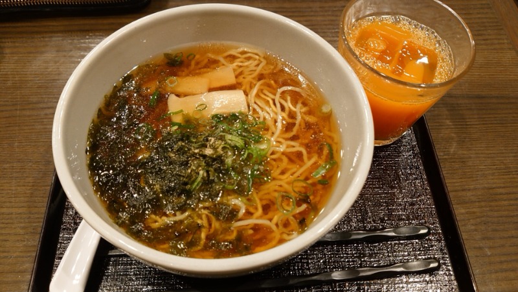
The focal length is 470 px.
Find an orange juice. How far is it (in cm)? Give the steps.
Pixel: (399, 64)
Opposite edges: (388, 16), (407, 128)
Size in the image = sqrt((407 - 388)**2 + (128 - 16)**2) = 114 px
Actual size ~ 7.4 cm
Distance = focal length * actual size / size in the image = 470 * 7.4 / 114 = 30.5 cm
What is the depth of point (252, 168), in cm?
26.2
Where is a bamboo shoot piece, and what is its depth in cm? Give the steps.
Pixel: (207, 104)
Opposite edges: (168, 108), (246, 100)
Size in the image = sqrt((246 - 168)**2 + (108 - 100)**2) = 78 px
Actual size ~ 4.7 cm
Distance = focal length * actual size / size in the image = 470 * 4.7 / 78 = 28.3 cm
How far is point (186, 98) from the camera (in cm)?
28.5
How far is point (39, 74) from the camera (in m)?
0.340
